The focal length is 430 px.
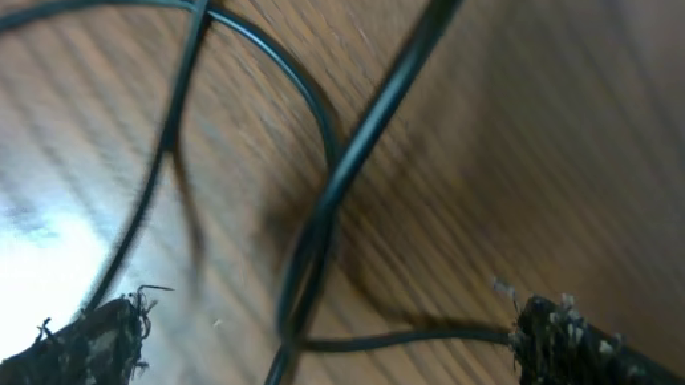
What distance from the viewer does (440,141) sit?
0.166 m

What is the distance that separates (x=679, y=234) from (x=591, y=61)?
82mm

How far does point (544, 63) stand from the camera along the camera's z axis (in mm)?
172

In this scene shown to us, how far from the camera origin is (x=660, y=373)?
6.7 centimetres

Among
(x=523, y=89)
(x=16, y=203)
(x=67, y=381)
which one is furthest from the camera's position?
(x=523, y=89)

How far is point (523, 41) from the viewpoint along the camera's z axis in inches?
6.70

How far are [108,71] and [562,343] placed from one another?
0.153m

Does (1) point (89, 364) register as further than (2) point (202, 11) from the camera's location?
No

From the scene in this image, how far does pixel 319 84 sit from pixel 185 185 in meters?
0.060

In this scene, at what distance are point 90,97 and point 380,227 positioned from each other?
112 millimetres

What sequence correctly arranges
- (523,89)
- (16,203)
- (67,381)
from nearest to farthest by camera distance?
(67,381) → (16,203) → (523,89)

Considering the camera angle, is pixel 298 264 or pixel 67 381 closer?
pixel 67 381

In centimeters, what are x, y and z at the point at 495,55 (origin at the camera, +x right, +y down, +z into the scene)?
(5.9, -5.3, 16.8)

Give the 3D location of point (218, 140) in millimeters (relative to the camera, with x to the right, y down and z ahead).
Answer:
(-44, -19, 150)

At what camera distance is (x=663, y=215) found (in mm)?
185

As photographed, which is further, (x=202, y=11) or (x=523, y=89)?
(x=523, y=89)

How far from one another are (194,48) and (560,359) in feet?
0.460

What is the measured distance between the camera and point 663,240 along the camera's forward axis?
186 mm

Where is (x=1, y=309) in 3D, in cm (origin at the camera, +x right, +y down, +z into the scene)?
(-11.5, 4.0, 13.9)

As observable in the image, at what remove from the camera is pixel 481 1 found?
16.6 centimetres

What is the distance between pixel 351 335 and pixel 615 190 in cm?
12.2

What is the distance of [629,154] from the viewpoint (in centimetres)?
18.1

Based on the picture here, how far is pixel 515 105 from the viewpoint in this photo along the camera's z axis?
171mm
